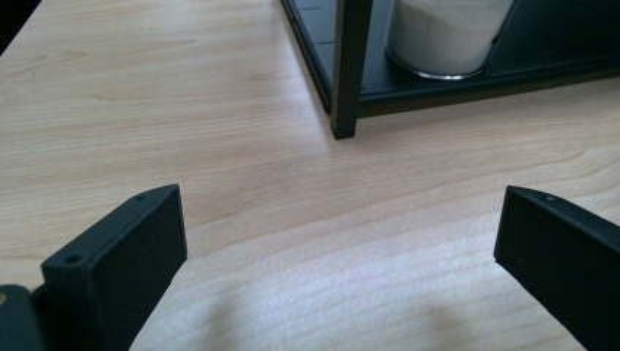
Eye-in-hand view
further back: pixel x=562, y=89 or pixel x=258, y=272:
Pixel x=562, y=89
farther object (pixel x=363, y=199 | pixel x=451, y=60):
Pixel x=451, y=60
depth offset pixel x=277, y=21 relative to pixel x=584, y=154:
3 inches
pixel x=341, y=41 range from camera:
5 inches
